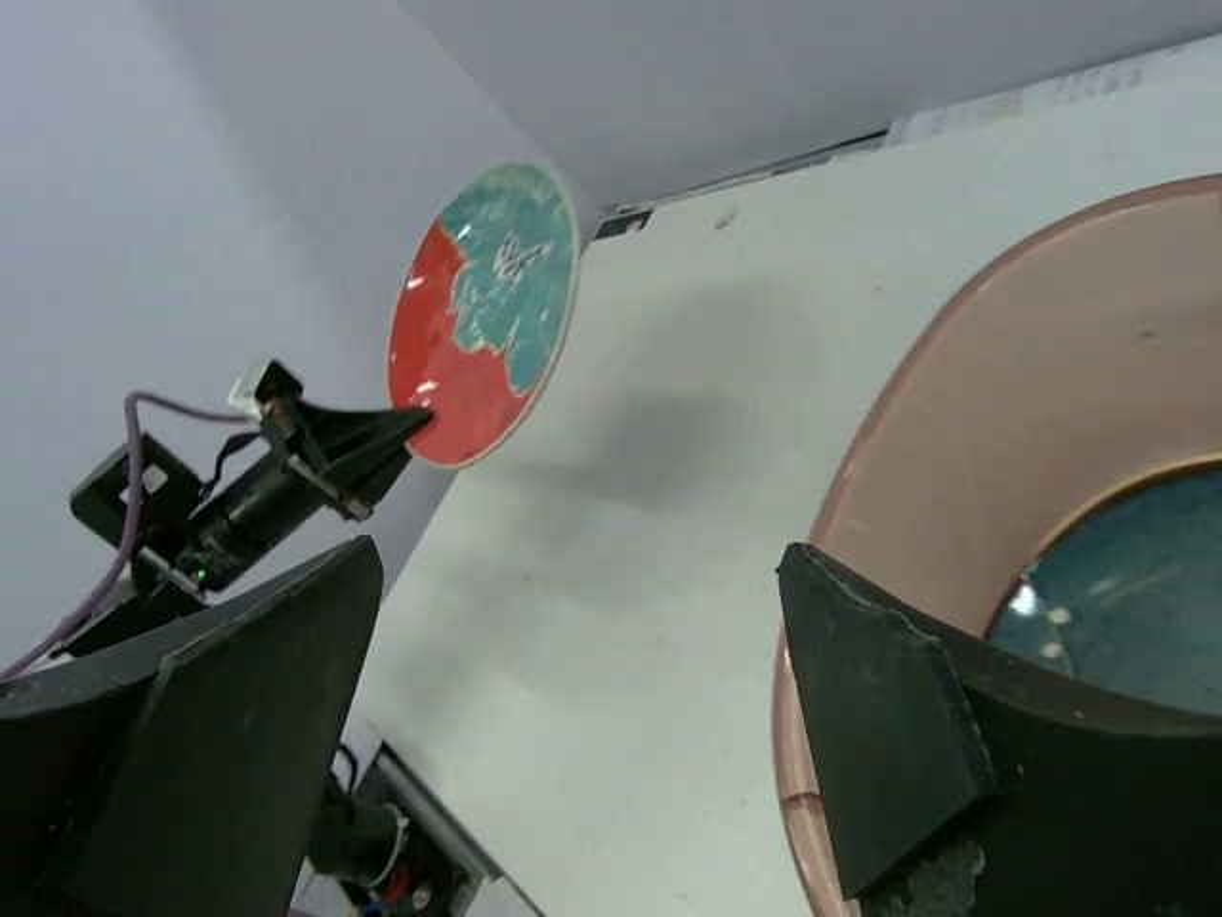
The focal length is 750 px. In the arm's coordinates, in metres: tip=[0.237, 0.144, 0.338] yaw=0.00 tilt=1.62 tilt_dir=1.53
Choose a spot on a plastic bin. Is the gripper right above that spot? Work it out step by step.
Plastic bin: pixel (917, 478)
Going straight down, the gripper lands at: (1082, 881)
Gap right in the picture ≈ 0.022 m (measured in the arm's xy plane; from this camera angle, the point appears left of the landing spot)
Gap up in the picture ≈ 0.139 m
Picture right, in the arm's axes = (cos(yaw), sin(yaw)) = (cos(0.00), sin(0.00)) = (1.000, 0.000)
Picture up, in the arm's axes = (-sin(yaw), cos(yaw)) = (0.000, 1.000)
Move = gap right * picture right + gap up * picture up = 0.022 * (1.000, 0.000) + 0.139 * (0.000, 1.000) = (0.022, 0.139) m
Goal = tip + move = (0.237, 0.144) + (0.022, 0.139) = (0.259, 0.283) m
Distance to move = sqrt(0.022^2 + 0.139^2) = 0.141 m
Lined up (within 0.02 m)? 0.141 >= 0.02, so no
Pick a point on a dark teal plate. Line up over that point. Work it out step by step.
Dark teal plate: pixel (1127, 595)
Going straight down, the gripper lands at: (1082, 881)
Gap right in the picture ≈ 0.072 m
Gap up in the picture ≈ 0.095 m
Picture right, in the arm's axes = (cos(yaw), sin(yaw)) = (cos(0.00), sin(0.00)) = (1.000, 0.000)
Picture up, in the arm's axes = (-sin(yaw), cos(yaw)) = (0.000, 1.000)
Move = gap right * picture right + gap up * picture up = 0.072 * (1.000, 0.000) + 0.095 * (0.000, 1.000) = (0.072, 0.095) m
Goal = tip + move = (0.237, 0.144) + (0.072, 0.095) = (0.309, 0.239) m
Distance to move = sqrt(0.072^2 + 0.095^2) = 0.119 m
Lined up to begin with (within 0.02 m)? 0.119 >= 0.02, so no
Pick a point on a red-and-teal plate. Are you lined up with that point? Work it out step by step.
Red-and-teal plate: pixel (480, 316)
Going straight down, the gripper lands at: (1082, 881)
Gap right in the picture ≈ -0.189 m
Gap up in the picture ≈ 0.342 m
Picture right, in the arm's axes = (cos(yaw), sin(yaw)) = (cos(0.00), sin(0.00)) = (1.000, 0.000)
Picture up, in the arm's axes = (-sin(yaw), cos(yaw)) = (0.000, 1.000)
Move = gap right * picture right + gap up * picture up = -0.189 * (1.000, 0.000) + 0.342 * (0.000, 1.000) = (-0.189, 0.342) m
Goal = tip + move = (0.237, 0.144) + (-0.189, 0.342) = (0.048, 0.486) m
Distance to move = sqrt((-0.189)^2 + 0.342^2) = 0.391 m
Lined up (within 0.02 m)? 0.391 >= 0.02, so no
